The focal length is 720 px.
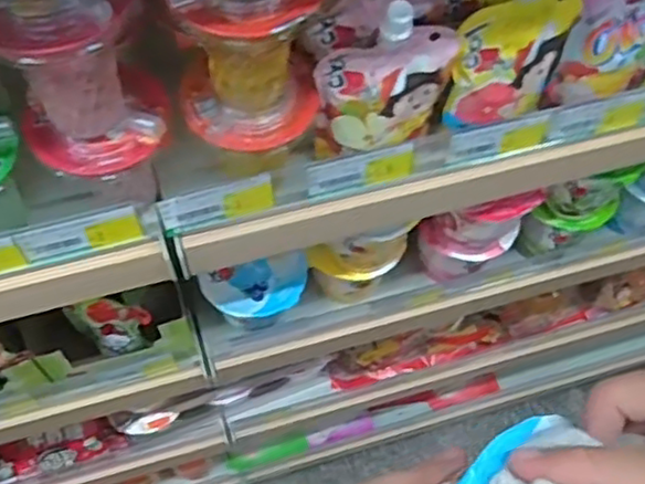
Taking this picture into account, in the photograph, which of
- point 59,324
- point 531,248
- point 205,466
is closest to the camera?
point 59,324

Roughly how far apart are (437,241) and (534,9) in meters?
0.28

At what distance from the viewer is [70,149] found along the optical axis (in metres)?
0.45

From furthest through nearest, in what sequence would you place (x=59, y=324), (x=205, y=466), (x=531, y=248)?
(x=205, y=466)
(x=531, y=248)
(x=59, y=324)

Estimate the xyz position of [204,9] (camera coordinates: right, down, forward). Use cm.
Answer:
(-6.0, -11.6, 38.6)

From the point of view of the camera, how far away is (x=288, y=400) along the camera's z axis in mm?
984

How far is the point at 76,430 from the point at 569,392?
984mm

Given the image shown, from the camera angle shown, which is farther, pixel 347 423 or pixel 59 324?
pixel 347 423

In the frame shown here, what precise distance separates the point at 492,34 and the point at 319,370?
58.1 centimetres

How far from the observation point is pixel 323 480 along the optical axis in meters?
1.32

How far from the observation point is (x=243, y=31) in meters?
0.38

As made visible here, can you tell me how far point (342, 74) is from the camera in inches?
18.77

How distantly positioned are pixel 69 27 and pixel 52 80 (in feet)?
0.13

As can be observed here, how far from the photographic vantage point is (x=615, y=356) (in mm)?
1381

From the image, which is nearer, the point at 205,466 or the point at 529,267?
the point at 529,267

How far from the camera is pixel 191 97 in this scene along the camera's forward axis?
475mm

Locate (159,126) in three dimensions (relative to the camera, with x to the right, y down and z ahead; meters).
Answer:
(-0.100, -0.069, 0.455)

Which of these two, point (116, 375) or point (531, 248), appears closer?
point (116, 375)

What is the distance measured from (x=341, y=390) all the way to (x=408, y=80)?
2.008 feet

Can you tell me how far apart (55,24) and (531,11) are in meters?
0.29

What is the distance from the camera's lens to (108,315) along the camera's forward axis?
2.071 feet

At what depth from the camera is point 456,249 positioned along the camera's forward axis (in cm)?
70.6

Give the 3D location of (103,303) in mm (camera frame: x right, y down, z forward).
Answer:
(-192, 56, 626)
